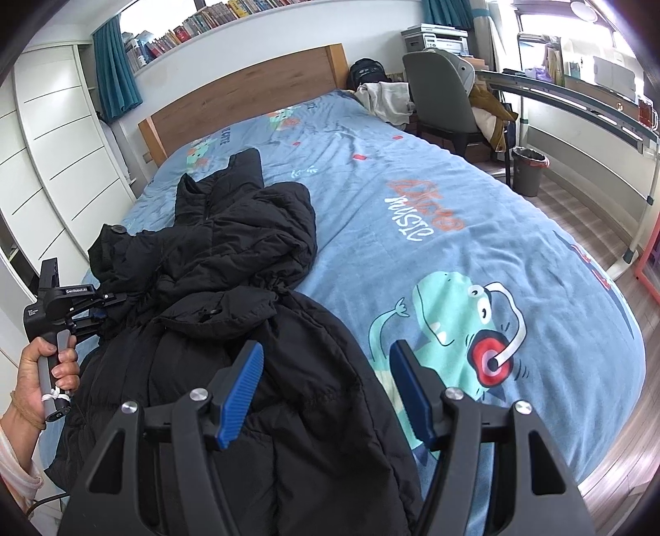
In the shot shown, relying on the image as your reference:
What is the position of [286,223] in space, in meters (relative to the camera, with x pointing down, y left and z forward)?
(-0.080, 0.058, 0.363)

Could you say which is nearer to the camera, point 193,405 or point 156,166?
point 193,405

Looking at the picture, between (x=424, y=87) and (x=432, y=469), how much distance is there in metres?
1.429

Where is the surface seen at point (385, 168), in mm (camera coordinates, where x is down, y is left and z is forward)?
(-267, -143, 567)

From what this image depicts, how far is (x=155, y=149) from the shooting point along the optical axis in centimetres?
139.6

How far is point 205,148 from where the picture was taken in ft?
4.072

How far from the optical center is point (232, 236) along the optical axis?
13.67 inches

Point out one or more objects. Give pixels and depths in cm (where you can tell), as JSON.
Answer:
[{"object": "large black puffer coat", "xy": [231, 289]}, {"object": "wooden headboard", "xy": [248, 91], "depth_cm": 129.7}, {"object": "bin", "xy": [530, 169], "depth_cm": 99.9}, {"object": "blue bedspread", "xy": [413, 198], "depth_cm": 44.6}, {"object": "grey chair", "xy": [441, 95], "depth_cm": 88.6}]

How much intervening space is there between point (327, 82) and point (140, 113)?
4.659 feet

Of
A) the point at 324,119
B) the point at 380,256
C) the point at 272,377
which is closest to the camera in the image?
the point at 272,377

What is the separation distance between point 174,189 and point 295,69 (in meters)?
1.113

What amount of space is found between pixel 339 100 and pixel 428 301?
1442 mm

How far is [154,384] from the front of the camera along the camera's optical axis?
0.730 feet

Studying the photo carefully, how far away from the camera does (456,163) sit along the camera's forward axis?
21.02 inches

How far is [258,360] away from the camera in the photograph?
11.1cm

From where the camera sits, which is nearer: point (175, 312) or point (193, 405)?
point (193, 405)

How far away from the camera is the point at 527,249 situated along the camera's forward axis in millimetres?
294

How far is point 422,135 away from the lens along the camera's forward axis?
124.5 centimetres
